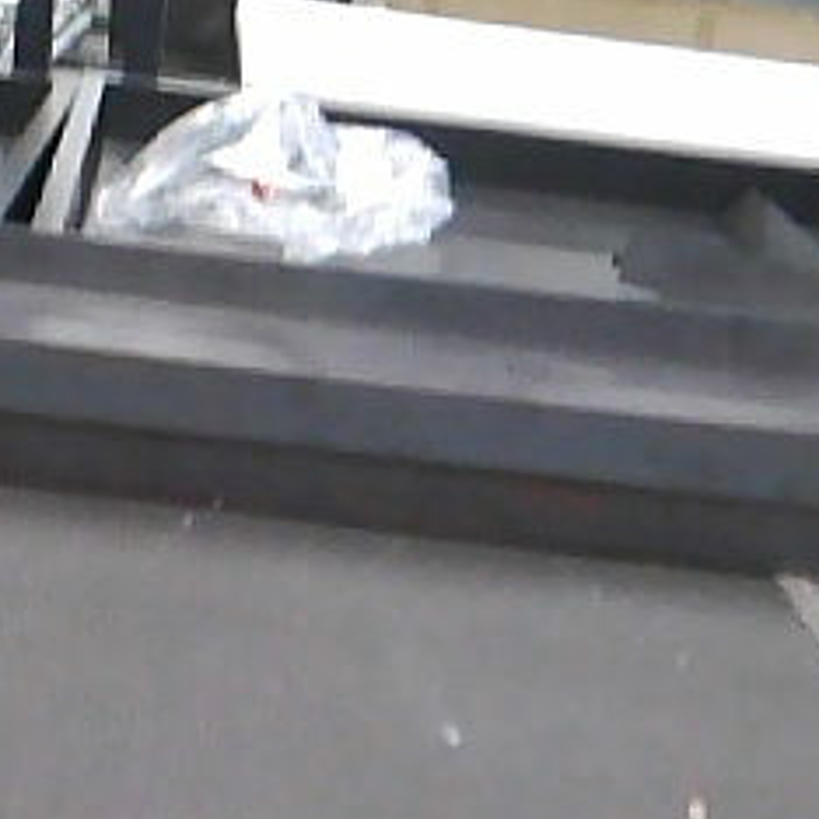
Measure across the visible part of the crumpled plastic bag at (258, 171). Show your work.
Real size ≈ 28.3 cm
Endpoints: (133, 155), (452, 197)
Apparent size = √((452 - 133)² + (197 - 155)²) = 322 px
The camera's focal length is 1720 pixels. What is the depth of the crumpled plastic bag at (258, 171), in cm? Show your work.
Distance from the camera = focal length × real size / apparent size = 1720 × 28.3 / 322 = 151.2 cm
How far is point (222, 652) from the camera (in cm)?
70.3
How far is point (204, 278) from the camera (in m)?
1.032
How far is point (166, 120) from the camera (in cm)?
165.8
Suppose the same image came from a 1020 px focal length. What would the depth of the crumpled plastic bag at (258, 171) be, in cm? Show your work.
Distance from the camera = focal length × real size / apparent size = 1020 × 28.3 / 322 = 89.6 cm
